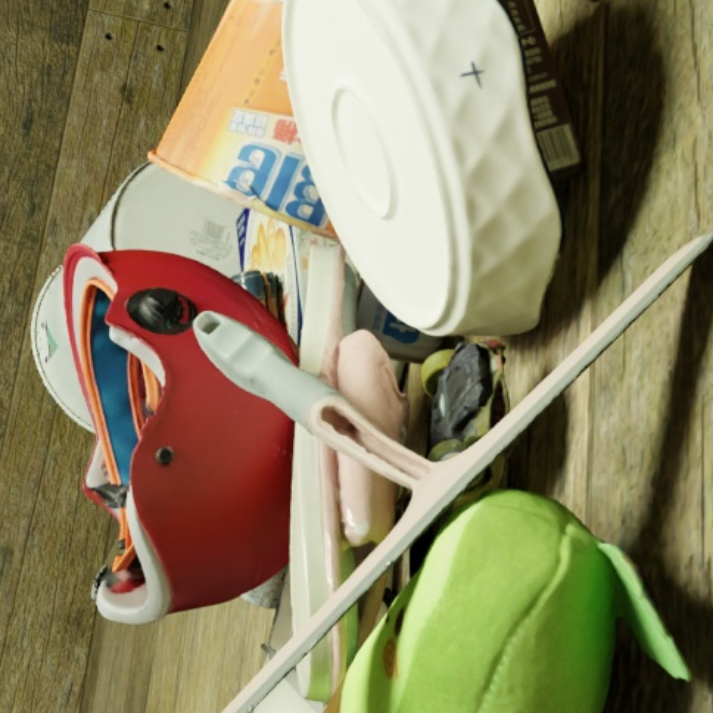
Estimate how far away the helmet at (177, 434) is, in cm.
81.7
